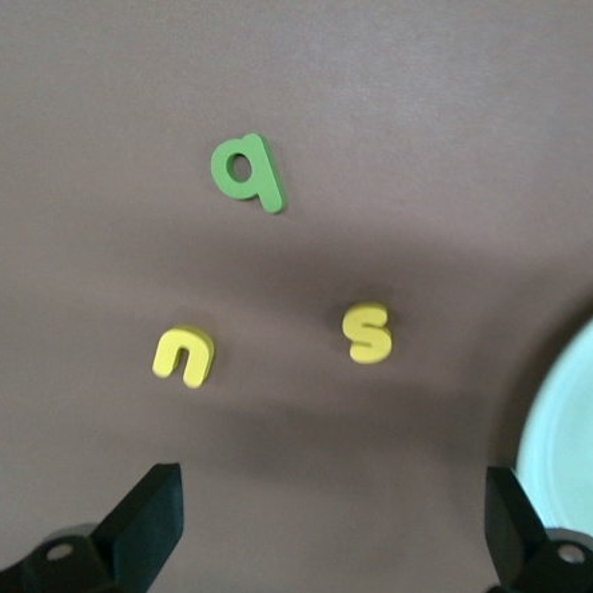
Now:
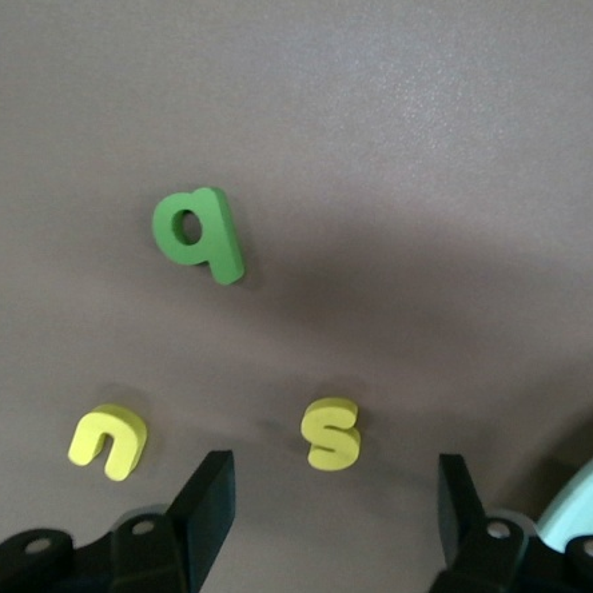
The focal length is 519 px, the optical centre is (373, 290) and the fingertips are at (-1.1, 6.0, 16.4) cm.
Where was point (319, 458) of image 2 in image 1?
[359, 353]
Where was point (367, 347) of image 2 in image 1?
[392, 258]
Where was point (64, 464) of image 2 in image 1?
[149, 377]
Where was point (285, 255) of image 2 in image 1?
[319, 185]
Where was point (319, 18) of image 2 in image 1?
out of view
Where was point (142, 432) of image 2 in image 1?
[211, 345]
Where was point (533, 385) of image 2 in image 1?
[531, 279]
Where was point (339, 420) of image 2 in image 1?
[374, 318]
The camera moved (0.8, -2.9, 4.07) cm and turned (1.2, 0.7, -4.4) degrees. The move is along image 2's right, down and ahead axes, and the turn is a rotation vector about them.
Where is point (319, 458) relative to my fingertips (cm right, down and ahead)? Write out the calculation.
Same point in image 1: (359, 353)
Lens distortion: small
Corrected for the turn = (359, 353) rotated by (-1.2, -0.7, 4.4) degrees = (347, 363)
Shift in y = 363 - 458 = -95 px
Pixels from centre = 363 - 290 = 73 px
Depth = (focal length × move down - pixels from centre × move ahead) / shift = (519 × (-2.9) - 73 × 4.07) / (-95) = (-1505.1 - 297.11) / (-95) = -1802.21 / (-95) = 19.0 cm
Right of the camera = (x - centre x) × depth / focal length = (319 - 373) × 19.0 / 519 = -2.0 cm
Down from the camera = (y - centre y) × depth / focal length = (458 - 290) × 19.0 / 519 = 6.2 cm
Offset = (right, down, depth) - fingertips = (-2.0, 6.2, 19.0) - (-1.1, 6.0, 16.4) = (-0.9, 0.2, 2.6) cm
Between the fingers? no
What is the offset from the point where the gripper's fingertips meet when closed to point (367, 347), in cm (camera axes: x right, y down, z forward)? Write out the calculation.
Same point in image 1: (392, 258)
Lens distortion: small
Corrected for the turn = (392, 258) rotated by (-1.2, -0.7, 4.4) degrees = (388, 270)
Shift in y = 270 - 347 = -77 px
Pixels from centre = 270 - 290 = -20 px
Depth = (focal length × move down - pixels from centre × move ahead) / shift = (519 × (-2.9) - (-20) × 4.07) / (-77) = (-1505.1 - (-81.4)) / (-77) = -1423.7 / (-77) = 18.5 cm
Right of the camera = (x - centre x) × depth / focal length = (367 - 373) × 18.5 / 519 = -0.2 cm
Down from the camera = (y - centre y) × depth / focal length = (347 - 290) × 18.5 / 519 = 2.0 cm
Offset = (right, down, depth) - fingertips = (-0.2, 2.0, 18.5) - (-1.1, 6.0, 16.4) = (0.9, -4.0, 2.1) cm
Between the fingers? no
